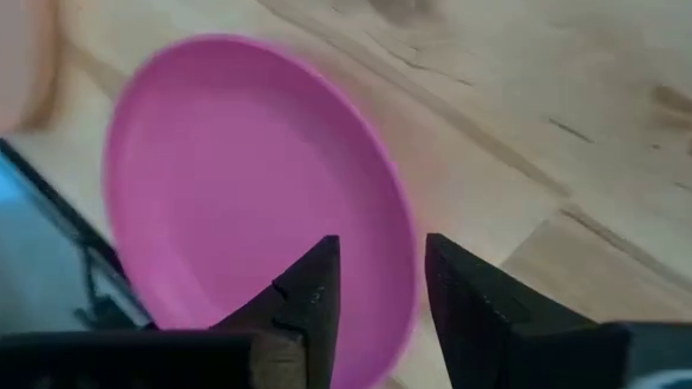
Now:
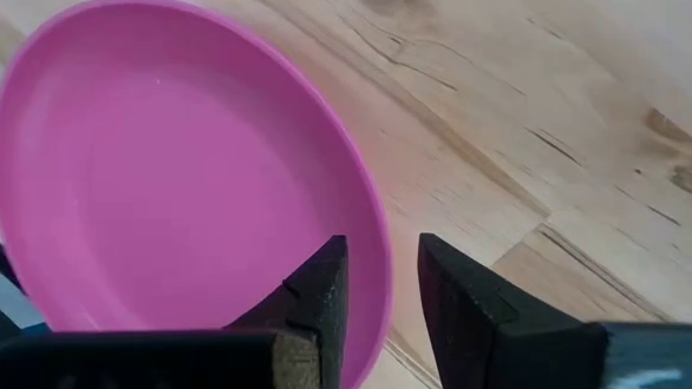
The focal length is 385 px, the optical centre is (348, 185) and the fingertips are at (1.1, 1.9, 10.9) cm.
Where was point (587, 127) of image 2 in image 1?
[599, 109]
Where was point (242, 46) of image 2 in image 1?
[288, 66]
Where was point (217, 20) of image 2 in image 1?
[267, 48]
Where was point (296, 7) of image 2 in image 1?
[332, 29]
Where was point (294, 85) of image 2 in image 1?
[330, 94]
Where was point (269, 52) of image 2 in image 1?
[309, 69]
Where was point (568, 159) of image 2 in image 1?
[584, 141]
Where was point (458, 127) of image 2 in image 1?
[477, 119]
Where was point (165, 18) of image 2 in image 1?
[231, 51]
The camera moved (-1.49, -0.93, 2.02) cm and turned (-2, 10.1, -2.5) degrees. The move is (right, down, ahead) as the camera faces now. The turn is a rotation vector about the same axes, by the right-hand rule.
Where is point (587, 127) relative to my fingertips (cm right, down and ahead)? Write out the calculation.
In image 1: (599, 109)
Lens distortion: small
Corrected for the turn = (599, 109) rotated by (2, -10.1, 2.5) degrees = (516, 111)
Parallax in x = 516 − 587 = -71 px
Pixels from centre = 516 − 348 = 168 px
Depth = (focal length × move right − pixels from centre × move ahead) / parallax = (385 × (-1.49) − 168 × 2.02) / (-71) = (-573.65 − 339.36) / (-71) = -913.01 / (-71) = 12.9 cm
Right of the camera = (x − centre x) × depth / focal length = (587 − 348) × 12.9 / 385 = 8.0 cm
Down from the camera = (y − centre y) × depth / focal length = (127 − 185) × 12.9 / 385 = -1.9 cm
Offset = (right, down, depth) − fingertips = (8.0, -1.9, 12.9) − (1.1, 1.9, 10.9) = (6.9, -3.8, 2.0) cm
Between the fingers? no
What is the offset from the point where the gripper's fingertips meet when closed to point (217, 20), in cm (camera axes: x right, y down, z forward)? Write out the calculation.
In image 1: (267, 48)
Lens distortion: small
Corrected for the turn = (267, 48) rotated by (2, -10.1, 2.5) degrees = (198, 19)
Parallax in x = 198 − 217 = -19 px
Pixels from centre = 198 − 348 = -150 px
Depth = (focal length × move right − pixels from centre × move ahead) / parallax = (385 × (-1.49) − (-150) × 2.02) / (-19) = (-573.65 − (-303)) / (-19) = -270.65 / (-19) = 14.2 cm
Right of the camera = (x − centre x) × depth / focal length = (217 − 348) × 14.2 / 385 = -4.8 cm
Down from the camera = (y − centre y) × depth / focal length = (20 − 185) × 14.2 / 385 = -6.1 cm
Offset = (right, down, depth) − fingertips = (-4.8, -6.1, 14.2) − (1.1, 1.9, 10.9) = (-5.9, -8.0, 3.3) cm
Between the fingers? no
